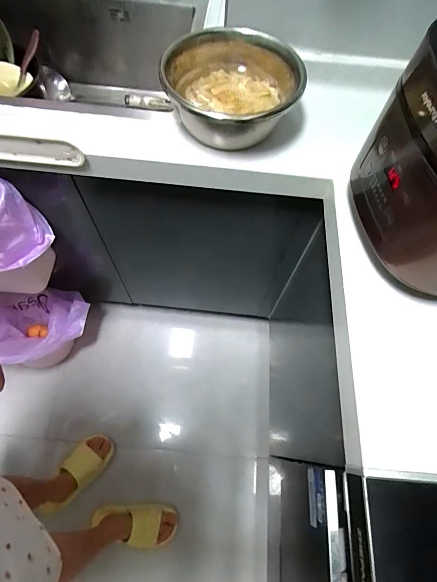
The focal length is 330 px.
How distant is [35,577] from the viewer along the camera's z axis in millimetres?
526

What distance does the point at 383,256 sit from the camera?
447 millimetres

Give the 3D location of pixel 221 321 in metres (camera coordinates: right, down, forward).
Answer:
(0.013, 0.116, 1.226)

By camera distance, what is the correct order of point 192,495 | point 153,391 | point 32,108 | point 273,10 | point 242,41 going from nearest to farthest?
point 242,41 → point 32,108 → point 273,10 → point 192,495 → point 153,391

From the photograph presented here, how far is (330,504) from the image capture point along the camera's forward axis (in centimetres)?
44.6

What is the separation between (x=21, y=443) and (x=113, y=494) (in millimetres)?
351

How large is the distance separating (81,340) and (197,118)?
3.132 ft

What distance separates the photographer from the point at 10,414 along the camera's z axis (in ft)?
3.628

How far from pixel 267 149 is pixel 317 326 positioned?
797 millimetres

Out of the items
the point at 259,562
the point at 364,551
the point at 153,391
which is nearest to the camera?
the point at 364,551

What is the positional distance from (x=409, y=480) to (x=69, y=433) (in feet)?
3.681

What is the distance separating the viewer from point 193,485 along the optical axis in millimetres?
1026

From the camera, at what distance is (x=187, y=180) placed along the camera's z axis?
21.45 inches

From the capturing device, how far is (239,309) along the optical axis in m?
1.135

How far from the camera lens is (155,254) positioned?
92.6cm

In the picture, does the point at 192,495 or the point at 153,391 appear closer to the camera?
the point at 192,495

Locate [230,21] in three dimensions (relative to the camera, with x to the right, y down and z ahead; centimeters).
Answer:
(1.9, -45.5, 55.2)

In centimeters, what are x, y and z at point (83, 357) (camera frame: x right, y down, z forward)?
(-48.5, 23.9, 117.8)

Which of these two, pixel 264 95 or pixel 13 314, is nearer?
pixel 264 95

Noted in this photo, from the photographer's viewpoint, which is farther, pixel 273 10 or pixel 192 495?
pixel 192 495

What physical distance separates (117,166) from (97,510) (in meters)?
0.991

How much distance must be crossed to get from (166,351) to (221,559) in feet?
2.139

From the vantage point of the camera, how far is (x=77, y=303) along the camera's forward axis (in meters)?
1.041
